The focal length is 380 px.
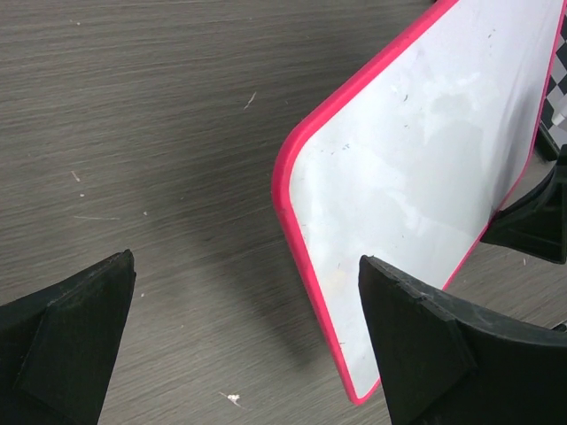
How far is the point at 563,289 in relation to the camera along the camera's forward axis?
1.833 ft

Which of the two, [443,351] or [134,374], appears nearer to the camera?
[443,351]

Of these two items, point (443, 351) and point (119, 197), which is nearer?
point (443, 351)

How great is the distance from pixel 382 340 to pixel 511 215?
35.2 cm

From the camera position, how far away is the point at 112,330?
0.395 feet

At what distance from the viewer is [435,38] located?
0.202m

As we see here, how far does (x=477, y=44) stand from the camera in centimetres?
24.2

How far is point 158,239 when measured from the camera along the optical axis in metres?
0.340

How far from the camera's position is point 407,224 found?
0.265 meters

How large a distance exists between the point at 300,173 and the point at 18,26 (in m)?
0.321

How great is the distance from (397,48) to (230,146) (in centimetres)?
22.8

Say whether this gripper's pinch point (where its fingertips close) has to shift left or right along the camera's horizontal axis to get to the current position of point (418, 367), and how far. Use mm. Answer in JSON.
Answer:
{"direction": "right", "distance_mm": 49}

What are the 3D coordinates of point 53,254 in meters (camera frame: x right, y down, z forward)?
(-0.192, 0.035, 0.303)

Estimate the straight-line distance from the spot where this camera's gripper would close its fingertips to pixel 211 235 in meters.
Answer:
0.220

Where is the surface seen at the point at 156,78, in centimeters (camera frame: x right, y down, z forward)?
(-12.3, -13.0, 36.0)

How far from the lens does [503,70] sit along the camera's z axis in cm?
29.5

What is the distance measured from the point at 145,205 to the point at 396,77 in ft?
0.796

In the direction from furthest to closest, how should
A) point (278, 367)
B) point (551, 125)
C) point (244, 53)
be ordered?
point (551, 125) → point (244, 53) → point (278, 367)

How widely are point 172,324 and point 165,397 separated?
6.3cm

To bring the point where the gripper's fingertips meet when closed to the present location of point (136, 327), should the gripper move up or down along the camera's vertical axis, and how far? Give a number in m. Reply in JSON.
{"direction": "down", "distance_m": 0.081}

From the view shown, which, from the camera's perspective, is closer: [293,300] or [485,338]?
[485,338]

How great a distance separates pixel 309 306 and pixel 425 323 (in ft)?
1.009

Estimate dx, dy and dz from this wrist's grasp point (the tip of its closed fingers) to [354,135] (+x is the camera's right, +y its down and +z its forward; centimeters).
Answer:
(4.8, -5.4, 3.1)

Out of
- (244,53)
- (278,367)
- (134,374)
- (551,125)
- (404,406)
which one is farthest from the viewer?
(551,125)

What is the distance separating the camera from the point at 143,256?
333 millimetres

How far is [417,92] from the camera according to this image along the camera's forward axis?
209mm

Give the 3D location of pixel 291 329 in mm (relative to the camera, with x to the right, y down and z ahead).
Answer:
(8, 117, 383)
